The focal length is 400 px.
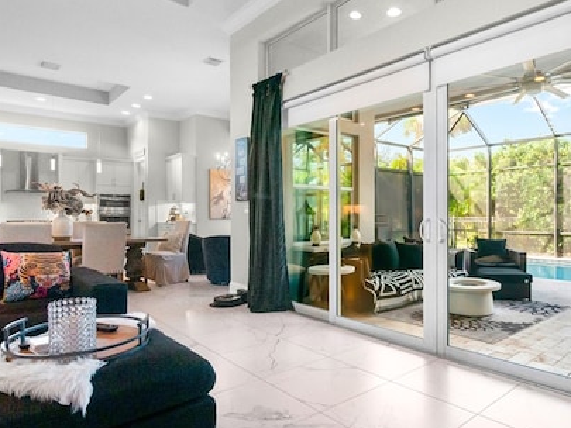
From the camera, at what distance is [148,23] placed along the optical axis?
5118 millimetres

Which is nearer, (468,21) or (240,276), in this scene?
(468,21)

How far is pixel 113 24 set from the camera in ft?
17.1

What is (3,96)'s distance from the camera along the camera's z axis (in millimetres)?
8141

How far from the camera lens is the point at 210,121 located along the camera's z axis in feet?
30.4

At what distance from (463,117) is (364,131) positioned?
958 mm

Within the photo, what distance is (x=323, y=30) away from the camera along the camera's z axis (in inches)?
160

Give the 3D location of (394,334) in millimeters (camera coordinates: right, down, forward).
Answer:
(923, 1013, 3237)

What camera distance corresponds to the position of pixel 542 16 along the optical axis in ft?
7.33

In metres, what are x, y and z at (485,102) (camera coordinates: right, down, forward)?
(1.67, -0.93, 3.15)

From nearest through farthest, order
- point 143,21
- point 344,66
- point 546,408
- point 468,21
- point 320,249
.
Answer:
1. point 546,408
2. point 468,21
3. point 344,66
4. point 320,249
5. point 143,21

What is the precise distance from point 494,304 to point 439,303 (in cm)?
158

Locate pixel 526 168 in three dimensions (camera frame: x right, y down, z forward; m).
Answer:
(2.43, -0.46, 3.74)

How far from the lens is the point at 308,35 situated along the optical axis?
14.0 ft

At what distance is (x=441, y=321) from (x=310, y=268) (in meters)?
1.81

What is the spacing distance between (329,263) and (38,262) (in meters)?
2.41

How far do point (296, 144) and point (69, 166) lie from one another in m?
6.55

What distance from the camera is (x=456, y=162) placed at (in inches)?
119

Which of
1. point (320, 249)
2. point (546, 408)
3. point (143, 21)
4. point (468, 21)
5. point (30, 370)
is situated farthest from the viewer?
point (143, 21)

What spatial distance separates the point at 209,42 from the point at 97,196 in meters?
5.08

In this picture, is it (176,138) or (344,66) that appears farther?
(176,138)

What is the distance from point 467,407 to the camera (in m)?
2.09
